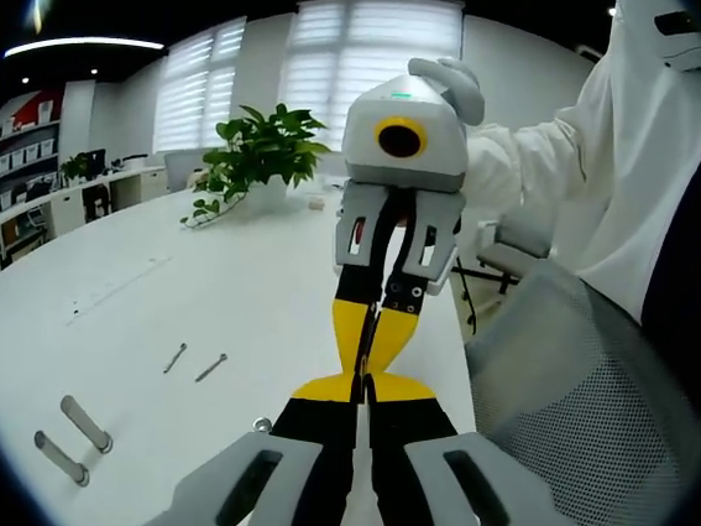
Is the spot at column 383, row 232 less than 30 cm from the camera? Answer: yep
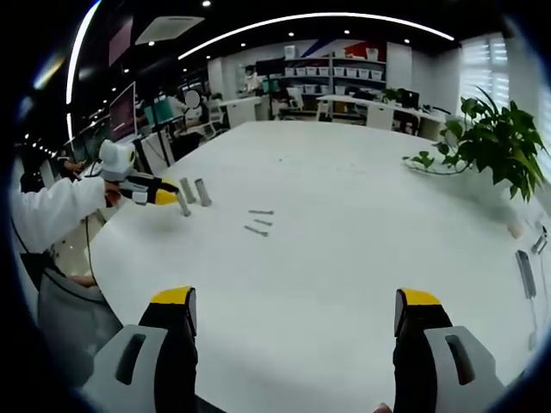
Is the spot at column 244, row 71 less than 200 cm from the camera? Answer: nope
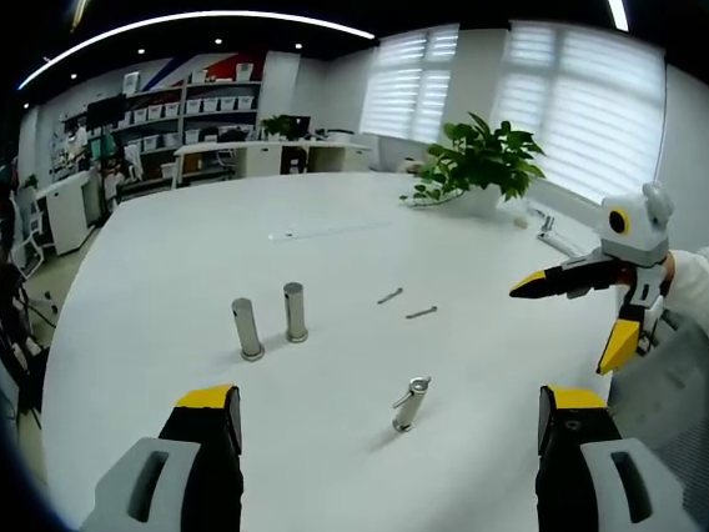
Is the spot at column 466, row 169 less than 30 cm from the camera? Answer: nope
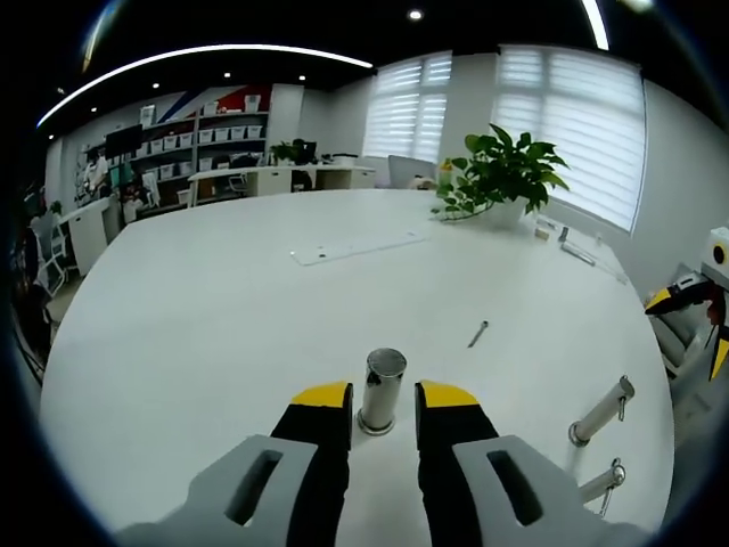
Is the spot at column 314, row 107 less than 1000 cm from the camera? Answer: yep
